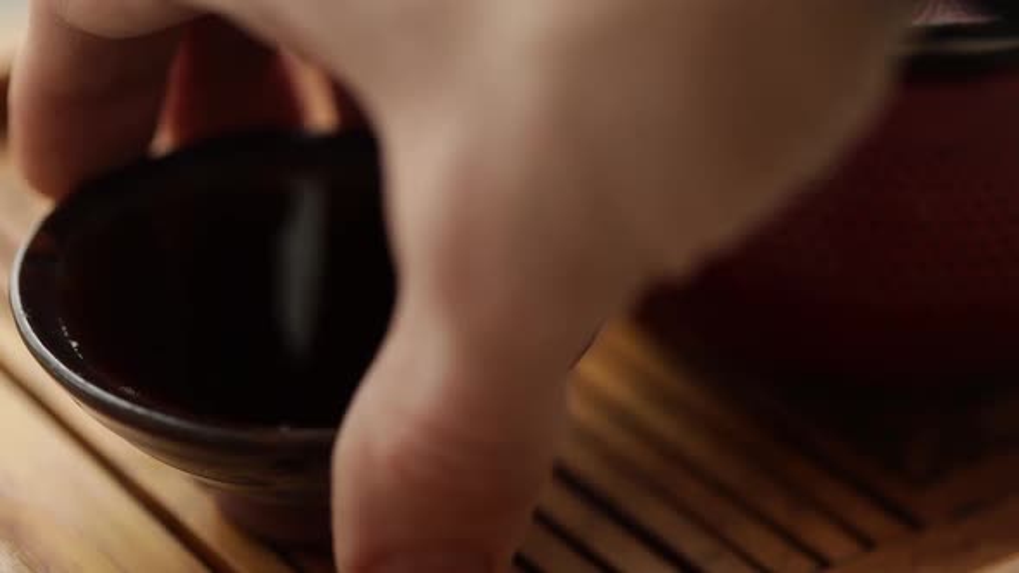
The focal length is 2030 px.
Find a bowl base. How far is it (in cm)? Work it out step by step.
Position in the image: (278, 520)
Edge pixels: (216, 503), (330, 532)
Size in the image = √((330 − 216)² + (532 − 503)²) = 118 px
Physical size ≈ 1.5 cm
Depth = focal length × physical size ÷ size in the image = 2030 × 1.5 ÷ 118 = 25.8 cm
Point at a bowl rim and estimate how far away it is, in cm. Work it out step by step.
Position in the image: (120, 402)
Edge pixels: (137, 427), (206, 140)
Size in the image = √((206 − 137)² + (427 − 140)²) = 295 px
Physical size ≈ 3.3 cm
Depth = focal length × physical size ÷ size in the image = 2030 × 3.3 ÷ 295 = 22.7 cm
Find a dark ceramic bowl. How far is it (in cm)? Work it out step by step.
Position in the image: (221, 313)
Edge pixels: (177, 154), (284, 541)
Size in the image = √((284 − 177)² + (541 − 154)²) = 402 px
Physical size ≈ 5.5 cm
Depth = focal length × physical size ÷ size in the image = 2030 × 5.5 ÷ 402 = 27.8 cm
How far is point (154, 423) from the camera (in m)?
0.227
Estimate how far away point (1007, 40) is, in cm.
24.5
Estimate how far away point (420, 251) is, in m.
0.194
